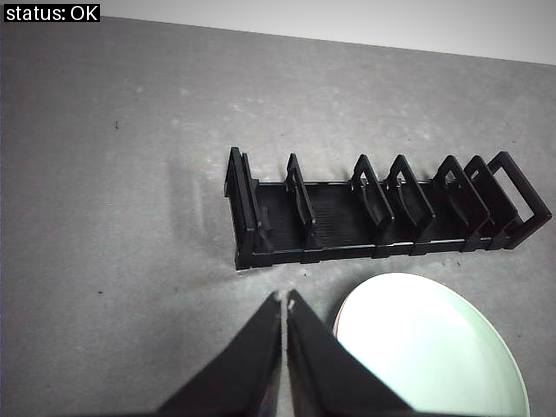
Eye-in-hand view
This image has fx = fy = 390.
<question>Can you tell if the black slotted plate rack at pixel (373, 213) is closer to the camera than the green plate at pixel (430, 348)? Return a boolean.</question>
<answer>False</answer>
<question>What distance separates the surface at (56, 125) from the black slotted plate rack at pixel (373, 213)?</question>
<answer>Approximately 16.7in</answer>
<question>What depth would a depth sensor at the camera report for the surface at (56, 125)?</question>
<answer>Approximately 20.3in</answer>
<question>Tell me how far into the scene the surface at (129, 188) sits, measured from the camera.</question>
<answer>Approximately 18.9in</answer>
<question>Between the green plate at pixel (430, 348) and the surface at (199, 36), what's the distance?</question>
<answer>Approximately 24.5in</answer>
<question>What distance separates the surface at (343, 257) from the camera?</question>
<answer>Approximately 19.1in</answer>
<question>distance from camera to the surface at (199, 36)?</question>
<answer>Approximately 28.0in</answer>
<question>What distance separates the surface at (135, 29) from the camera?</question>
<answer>Approximately 26.9in</answer>
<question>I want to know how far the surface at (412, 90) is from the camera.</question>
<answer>Approximately 29.7in</answer>
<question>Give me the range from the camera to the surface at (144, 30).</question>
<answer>Approximately 27.0in</answer>
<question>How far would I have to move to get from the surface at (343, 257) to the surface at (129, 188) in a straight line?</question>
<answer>Approximately 10.8in</answer>
